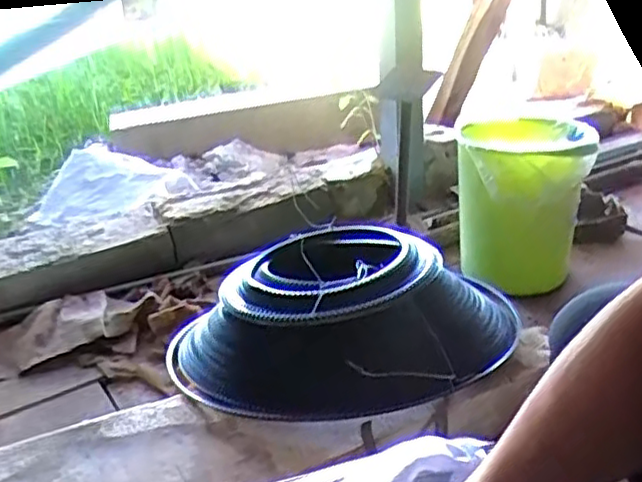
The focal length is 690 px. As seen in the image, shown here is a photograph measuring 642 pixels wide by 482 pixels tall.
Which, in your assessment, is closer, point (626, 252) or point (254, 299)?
point (254, 299)

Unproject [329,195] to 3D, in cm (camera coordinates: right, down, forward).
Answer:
(2.0, -10.7, 160.7)

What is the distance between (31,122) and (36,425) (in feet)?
4.741

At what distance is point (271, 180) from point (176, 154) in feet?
1.696

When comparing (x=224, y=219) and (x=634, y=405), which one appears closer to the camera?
(x=634, y=405)

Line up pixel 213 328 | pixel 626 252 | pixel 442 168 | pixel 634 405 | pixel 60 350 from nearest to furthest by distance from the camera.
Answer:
pixel 634 405, pixel 213 328, pixel 60 350, pixel 626 252, pixel 442 168

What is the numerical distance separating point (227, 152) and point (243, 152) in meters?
0.059

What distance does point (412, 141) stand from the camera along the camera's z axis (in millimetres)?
1573

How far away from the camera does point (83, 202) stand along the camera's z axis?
1760 mm

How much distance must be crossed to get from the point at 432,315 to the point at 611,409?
1.565ft

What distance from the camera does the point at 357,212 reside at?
164.1cm

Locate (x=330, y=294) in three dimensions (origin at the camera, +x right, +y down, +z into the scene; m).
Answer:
(0.013, 0.073, 0.940)

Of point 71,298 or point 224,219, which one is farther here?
point 224,219

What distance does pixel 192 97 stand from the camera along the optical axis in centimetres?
272.2

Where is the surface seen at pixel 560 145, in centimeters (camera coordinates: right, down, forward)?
(43.1, -17.2, 123.2)

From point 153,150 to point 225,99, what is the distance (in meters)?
0.931

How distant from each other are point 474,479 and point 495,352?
0.469 m

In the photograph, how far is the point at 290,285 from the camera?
3.172 ft

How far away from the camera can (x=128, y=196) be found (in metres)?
1.759

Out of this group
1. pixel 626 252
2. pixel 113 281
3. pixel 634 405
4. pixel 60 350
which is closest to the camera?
pixel 634 405

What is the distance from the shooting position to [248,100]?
278.5cm

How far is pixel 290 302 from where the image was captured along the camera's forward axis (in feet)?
3.069

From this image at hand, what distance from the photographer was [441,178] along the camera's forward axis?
1.741m
